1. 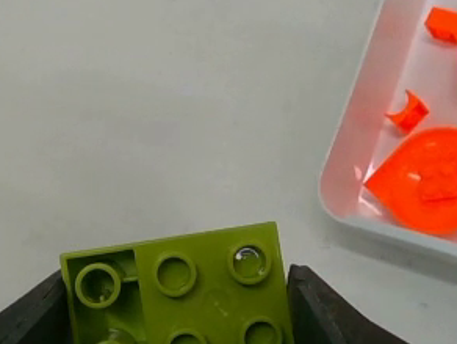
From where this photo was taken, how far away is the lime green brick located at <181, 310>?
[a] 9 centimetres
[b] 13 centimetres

b

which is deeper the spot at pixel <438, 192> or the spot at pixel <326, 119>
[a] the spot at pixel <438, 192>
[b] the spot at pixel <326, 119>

b

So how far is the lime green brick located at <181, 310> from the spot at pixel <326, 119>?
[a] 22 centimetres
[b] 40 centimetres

a

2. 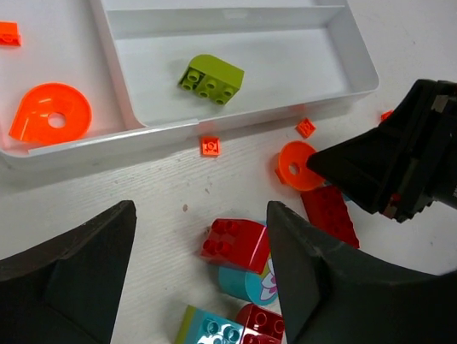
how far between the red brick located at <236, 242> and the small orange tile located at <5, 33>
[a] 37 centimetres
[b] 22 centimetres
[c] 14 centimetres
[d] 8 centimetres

b

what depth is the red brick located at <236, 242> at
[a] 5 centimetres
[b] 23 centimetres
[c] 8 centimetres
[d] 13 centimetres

b

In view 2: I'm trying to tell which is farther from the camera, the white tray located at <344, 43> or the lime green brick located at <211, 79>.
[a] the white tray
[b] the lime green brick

a

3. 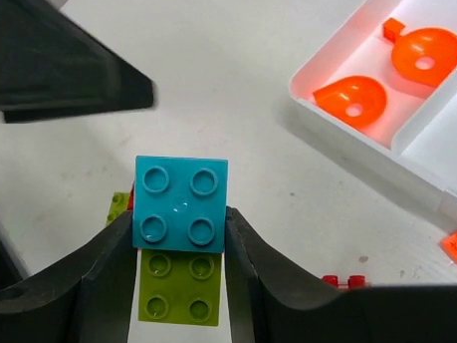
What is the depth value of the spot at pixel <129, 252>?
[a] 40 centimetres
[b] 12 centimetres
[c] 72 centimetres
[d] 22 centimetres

b

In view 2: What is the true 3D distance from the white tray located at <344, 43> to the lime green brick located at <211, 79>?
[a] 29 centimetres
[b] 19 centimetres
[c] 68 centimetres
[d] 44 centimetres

b

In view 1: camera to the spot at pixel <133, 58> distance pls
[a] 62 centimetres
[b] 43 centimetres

b

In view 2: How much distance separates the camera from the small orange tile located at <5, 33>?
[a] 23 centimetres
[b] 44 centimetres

a

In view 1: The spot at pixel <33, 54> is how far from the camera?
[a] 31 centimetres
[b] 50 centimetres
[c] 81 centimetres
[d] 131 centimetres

b

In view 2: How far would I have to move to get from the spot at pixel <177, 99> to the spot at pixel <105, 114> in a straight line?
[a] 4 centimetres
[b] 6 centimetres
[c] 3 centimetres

b

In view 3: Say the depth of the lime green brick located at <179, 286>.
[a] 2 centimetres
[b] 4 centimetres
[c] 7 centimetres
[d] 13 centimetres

d

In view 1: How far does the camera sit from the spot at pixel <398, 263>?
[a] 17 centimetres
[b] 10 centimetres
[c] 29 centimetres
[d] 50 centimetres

c

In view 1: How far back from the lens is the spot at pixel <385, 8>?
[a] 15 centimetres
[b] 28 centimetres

b

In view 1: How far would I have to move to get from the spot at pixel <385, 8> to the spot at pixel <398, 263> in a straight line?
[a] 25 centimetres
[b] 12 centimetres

b

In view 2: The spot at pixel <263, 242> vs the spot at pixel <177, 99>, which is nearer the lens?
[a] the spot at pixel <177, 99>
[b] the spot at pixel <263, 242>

b

